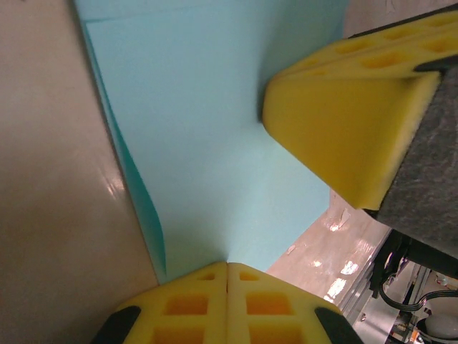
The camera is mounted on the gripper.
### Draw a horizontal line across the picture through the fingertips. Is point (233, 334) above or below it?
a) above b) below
b

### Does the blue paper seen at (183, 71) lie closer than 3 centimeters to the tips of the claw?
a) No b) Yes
a

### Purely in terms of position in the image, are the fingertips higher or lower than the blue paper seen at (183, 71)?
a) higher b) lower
b

